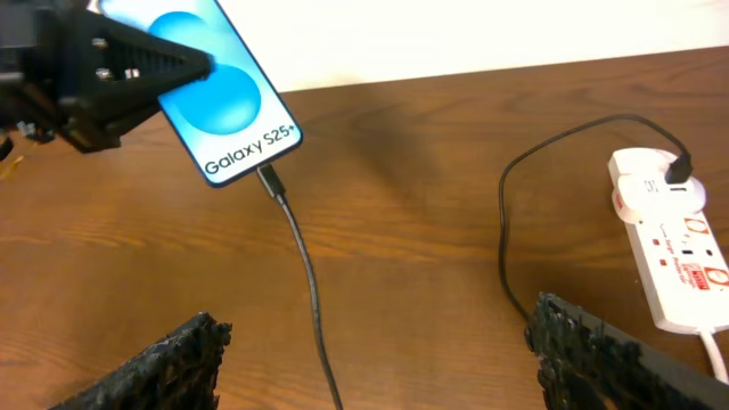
To move the view from the narrow white power strip at pixel (681, 265) over to the blue-screened phone at pixel (234, 123), should the camera pan left or right? left
Which of the narrow white power strip at pixel (681, 265) or the blue-screened phone at pixel (234, 123) could be slid right, as the camera sees it, without getting any closer to the other? the narrow white power strip
